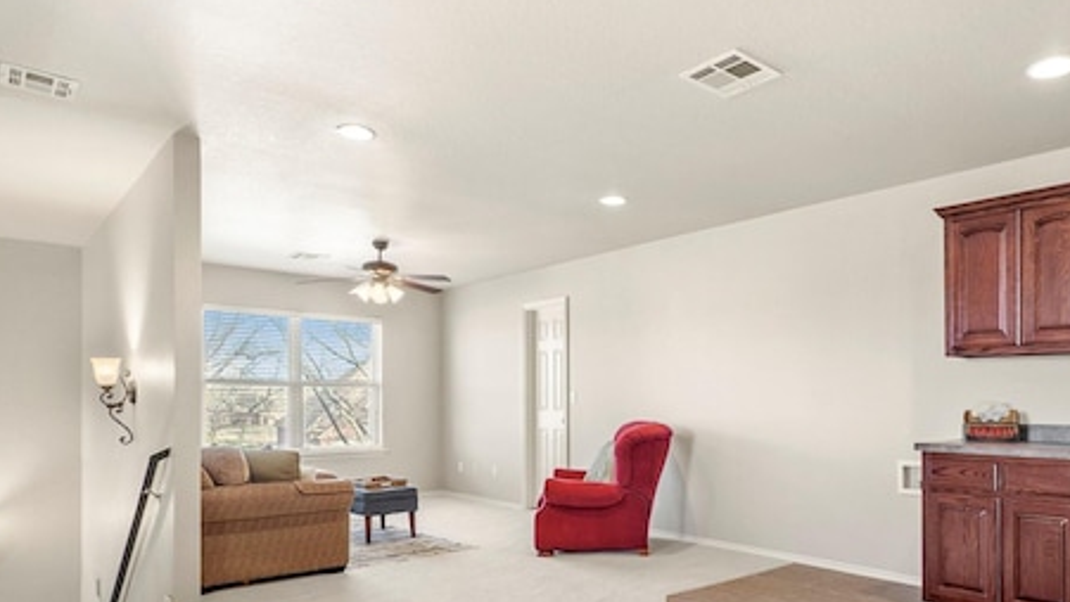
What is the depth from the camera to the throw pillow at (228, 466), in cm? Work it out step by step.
Edge pixels: (201, 466), (249, 466)
Actual span parallel to the image plane ≈ 31.1 cm
Apparent span = 249 - 201 = 48 px
Focal length ≈ 720 px
Depth = focal length · actual span / apparent span = 720 · 31.1 / 48 = 466.5 cm
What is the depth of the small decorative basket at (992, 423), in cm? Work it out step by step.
Edge pixels: (962, 424), (1022, 424)
Actual span parallel to the image plane ≈ 34.8 cm
Apparent span = 1022 - 962 = 60 px
Depth = focal length · actual span / apparent span = 720 · 34.8 / 60 = 417.6 cm
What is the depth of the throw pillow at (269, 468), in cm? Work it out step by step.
Edge pixels: (247, 467), (301, 465)
Actual span parallel to the image plane ≈ 36.3 cm
Apparent span = √((301 - 247)² + (467 - 465)²) = 54 px
Depth = focal length · actual span / apparent span = 720 · 36.3 / 54 = 484.0 cm
